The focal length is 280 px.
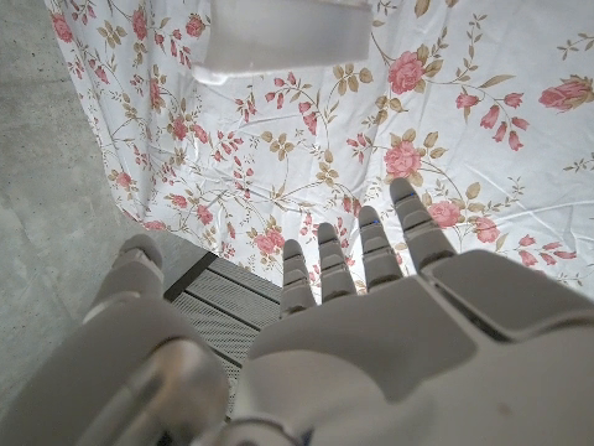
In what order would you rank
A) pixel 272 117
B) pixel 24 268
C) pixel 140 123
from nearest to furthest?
1. pixel 272 117
2. pixel 140 123
3. pixel 24 268

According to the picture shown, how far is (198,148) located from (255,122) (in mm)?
177

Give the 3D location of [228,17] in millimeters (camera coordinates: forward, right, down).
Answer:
(100, -25, -68)

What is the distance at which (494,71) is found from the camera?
1.168 feet

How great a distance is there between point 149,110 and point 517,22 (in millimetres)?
732

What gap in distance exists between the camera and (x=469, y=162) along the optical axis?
412 millimetres

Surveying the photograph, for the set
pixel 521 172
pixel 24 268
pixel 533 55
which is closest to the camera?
pixel 533 55

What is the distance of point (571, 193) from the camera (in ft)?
1.217

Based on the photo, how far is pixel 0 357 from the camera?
0.859 m

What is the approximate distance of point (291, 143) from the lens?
1.798ft

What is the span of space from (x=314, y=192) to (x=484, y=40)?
0.336m

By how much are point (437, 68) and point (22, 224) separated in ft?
3.690

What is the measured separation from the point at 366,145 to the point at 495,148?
0.593 ft

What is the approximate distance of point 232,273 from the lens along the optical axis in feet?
5.601

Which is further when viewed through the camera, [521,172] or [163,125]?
[163,125]

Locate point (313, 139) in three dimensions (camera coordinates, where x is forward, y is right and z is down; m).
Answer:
(0.528, 0.032, -0.146)

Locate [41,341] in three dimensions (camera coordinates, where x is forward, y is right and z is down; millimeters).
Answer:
(969, -918, 391)

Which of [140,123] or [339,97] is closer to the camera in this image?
[339,97]

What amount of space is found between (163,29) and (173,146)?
22.6cm

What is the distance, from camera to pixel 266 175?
1.975ft

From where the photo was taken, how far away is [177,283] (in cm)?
161.5

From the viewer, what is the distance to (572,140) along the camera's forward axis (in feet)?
1.142

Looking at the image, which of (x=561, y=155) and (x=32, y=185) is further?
(x=32, y=185)
